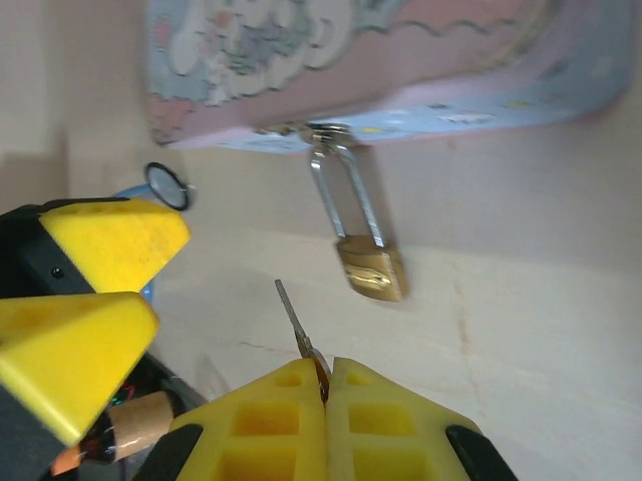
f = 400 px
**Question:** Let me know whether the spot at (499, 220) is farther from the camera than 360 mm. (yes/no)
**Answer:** No.

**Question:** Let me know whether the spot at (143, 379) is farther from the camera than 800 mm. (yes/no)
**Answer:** No.

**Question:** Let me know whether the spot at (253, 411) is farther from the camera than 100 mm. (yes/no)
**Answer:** No.

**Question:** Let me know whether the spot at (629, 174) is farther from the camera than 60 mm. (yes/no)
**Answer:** Yes.

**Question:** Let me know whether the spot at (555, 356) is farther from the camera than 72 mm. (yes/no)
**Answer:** Yes.

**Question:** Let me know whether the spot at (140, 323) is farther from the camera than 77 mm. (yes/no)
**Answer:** Yes.

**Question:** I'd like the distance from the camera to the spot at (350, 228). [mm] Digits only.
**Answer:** 197

